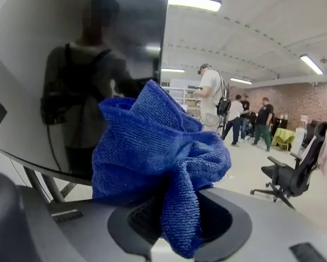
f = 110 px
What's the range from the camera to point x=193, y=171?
0.086 metres.

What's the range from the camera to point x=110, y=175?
0.088 metres.

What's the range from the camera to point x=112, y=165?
0.088 metres.

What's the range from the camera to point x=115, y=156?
0.088 metres.

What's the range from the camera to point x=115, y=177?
0.088 metres.

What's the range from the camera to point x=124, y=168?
0.090 metres.

